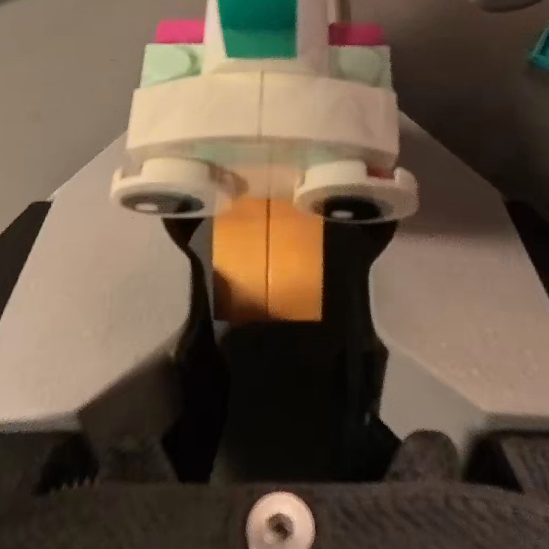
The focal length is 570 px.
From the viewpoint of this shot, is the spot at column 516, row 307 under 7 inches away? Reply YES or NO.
YES

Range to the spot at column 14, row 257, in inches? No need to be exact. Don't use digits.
three inches

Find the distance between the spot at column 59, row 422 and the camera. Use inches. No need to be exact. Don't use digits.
three inches

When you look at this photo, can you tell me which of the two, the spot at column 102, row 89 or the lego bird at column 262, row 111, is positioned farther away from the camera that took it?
the spot at column 102, row 89

